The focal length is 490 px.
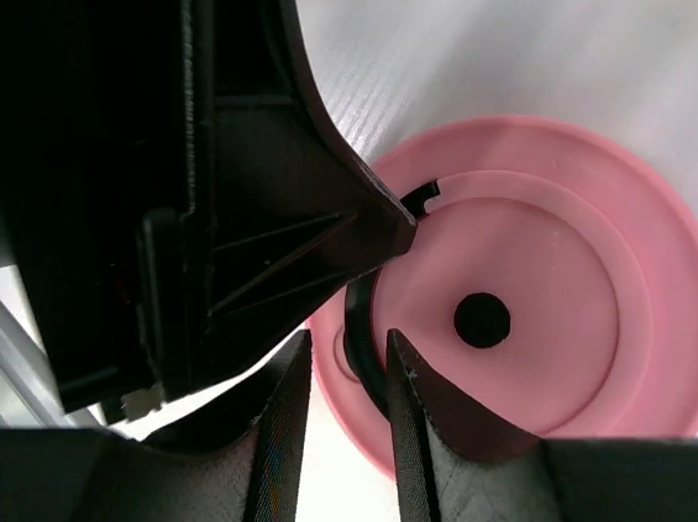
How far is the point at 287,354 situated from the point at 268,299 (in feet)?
0.052

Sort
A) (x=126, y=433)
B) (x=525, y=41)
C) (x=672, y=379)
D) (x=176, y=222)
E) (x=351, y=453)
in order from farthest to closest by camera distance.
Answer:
1. (x=126, y=433)
2. (x=351, y=453)
3. (x=525, y=41)
4. (x=672, y=379)
5. (x=176, y=222)

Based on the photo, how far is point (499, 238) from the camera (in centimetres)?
14.7

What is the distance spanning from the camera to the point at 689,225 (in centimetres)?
13.0

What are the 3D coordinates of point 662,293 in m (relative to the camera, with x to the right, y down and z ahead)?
(0.085, 0.009, 0.128)

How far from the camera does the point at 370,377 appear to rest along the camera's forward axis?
0.527 feet

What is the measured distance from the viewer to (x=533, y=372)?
143 mm

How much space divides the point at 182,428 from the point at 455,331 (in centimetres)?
9.7

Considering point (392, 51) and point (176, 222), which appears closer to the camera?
point (176, 222)

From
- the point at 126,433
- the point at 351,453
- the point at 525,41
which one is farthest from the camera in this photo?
the point at 126,433

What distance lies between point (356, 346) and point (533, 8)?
0.402ft

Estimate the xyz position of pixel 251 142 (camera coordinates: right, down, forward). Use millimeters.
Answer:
(-16, -20, 81)

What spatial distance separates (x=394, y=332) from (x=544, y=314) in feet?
0.148

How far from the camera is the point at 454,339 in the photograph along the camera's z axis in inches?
5.96

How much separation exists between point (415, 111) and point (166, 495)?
0.151 m

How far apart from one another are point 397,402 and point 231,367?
1.50 inches

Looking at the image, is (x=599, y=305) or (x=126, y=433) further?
(x=126, y=433)

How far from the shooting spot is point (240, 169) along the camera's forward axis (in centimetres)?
8.4

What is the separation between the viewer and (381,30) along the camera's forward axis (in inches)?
6.87

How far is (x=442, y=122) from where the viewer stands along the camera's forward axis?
0.542ft

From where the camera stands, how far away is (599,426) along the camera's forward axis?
13.3 cm

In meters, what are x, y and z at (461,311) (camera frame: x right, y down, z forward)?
(0.035, 0.016, 0.151)
